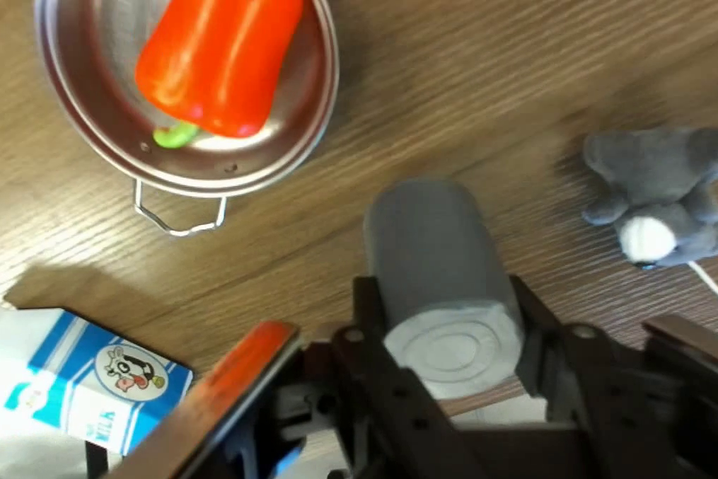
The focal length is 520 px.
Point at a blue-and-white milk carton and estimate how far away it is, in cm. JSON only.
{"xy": [102, 385], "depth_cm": 25.9}
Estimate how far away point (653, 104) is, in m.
0.21
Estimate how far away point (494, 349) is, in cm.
14.0
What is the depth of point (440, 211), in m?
0.16
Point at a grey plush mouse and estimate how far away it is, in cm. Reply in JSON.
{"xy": [640, 166], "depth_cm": 20.4}
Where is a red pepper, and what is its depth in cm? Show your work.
Position in the image: (219, 68)
Edges: (134, 74), (279, 74)
Span in pixels = 279 − 134 = 145 px
True span ≈ 4.7 cm
Distance from the camera = focal length × true span ÷ span in pixels = 520 × 4.7 ÷ 145 = 16.9 cm
